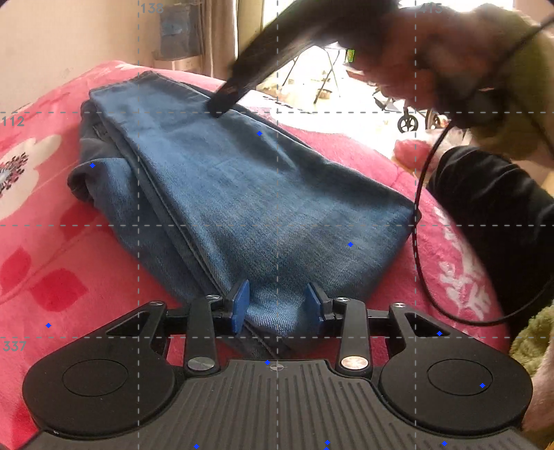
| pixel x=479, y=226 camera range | 20.4 centimetres. |
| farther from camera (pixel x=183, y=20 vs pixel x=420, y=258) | Pixel x=183, y=20. |
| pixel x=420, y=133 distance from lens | 120.8 centimetres. |
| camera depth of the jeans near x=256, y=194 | 20.4 centimetres. |
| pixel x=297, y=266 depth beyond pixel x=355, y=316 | 7.6 centimetres. |
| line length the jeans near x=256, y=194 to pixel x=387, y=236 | 10.7 centimetres. |
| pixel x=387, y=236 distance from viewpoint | 18.3 centimetres. |
